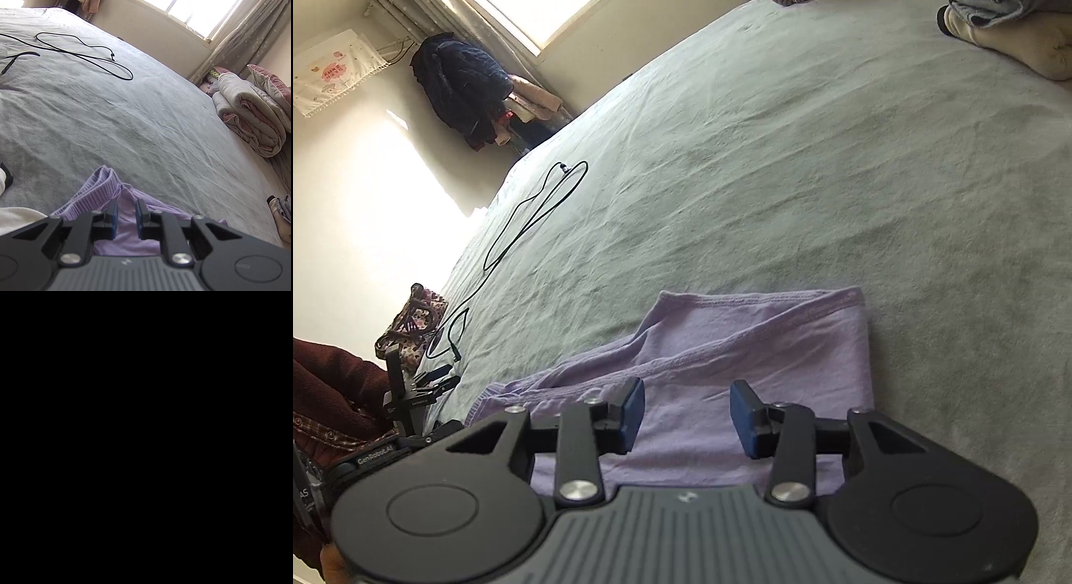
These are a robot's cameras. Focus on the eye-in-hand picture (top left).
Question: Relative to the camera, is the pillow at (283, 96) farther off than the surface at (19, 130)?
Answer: Yes.

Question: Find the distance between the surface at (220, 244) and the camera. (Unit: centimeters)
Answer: About 6.6cm.

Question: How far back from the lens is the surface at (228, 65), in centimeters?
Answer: About 218.2cm.

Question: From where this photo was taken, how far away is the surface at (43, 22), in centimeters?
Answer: About 71.0cm.

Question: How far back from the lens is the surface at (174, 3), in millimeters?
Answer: About 1947mm.

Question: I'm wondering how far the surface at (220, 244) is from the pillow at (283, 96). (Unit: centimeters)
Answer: About 119.7cm.

